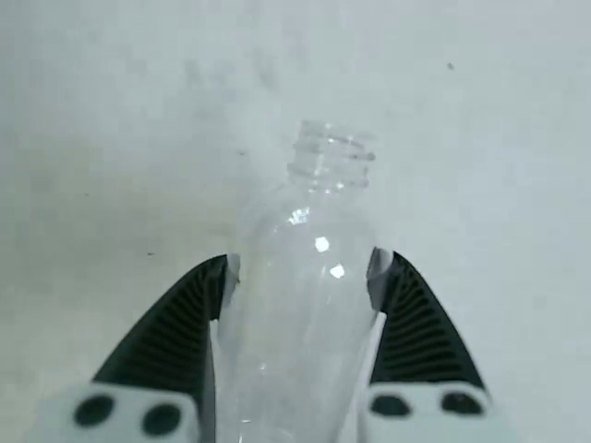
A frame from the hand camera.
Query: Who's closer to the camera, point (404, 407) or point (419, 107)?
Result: Point (404, 407).
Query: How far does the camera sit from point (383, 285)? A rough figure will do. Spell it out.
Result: Twelve centimetres.
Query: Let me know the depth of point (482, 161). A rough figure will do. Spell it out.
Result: Eighteen centimetres.
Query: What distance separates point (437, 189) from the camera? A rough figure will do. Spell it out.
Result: Eighteen centimetres.
